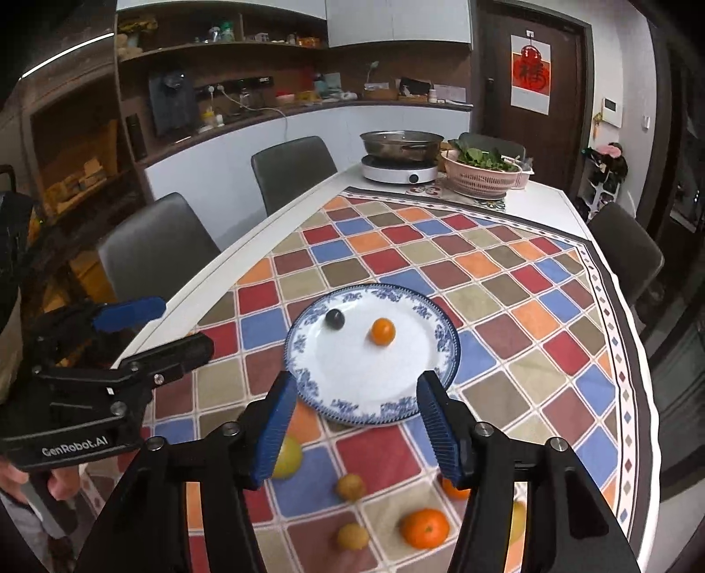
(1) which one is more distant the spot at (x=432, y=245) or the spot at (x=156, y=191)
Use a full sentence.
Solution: Of the spot at (x=432, y=245) and the spot at (x=156, y=191), the more remote from the camera is the spot at (x=156, y=191).
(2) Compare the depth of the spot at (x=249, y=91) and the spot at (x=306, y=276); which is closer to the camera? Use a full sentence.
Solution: Between the spot at (x=249, y=91) and the spot at (x=306, y=276), the one more in the foreground is the spot at (x=306, y=276).
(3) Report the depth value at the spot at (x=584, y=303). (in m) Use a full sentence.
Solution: The spot at (x=584, y=303) lies at roughly 0.371 m from the camera.
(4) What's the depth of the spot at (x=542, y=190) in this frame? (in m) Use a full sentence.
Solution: Seen from the camera, the spot at (x=542, y=190) lies at a depth of 0.796 m.
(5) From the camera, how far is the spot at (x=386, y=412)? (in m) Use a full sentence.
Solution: The spot at (x=386, y=412) has a depth from the camera of 0.267 m.
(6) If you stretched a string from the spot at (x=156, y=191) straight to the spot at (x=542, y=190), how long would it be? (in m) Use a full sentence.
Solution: The distance of the spot at (x=156, y=191) from the spot at (x=542, y=190) is about 1.432 m.
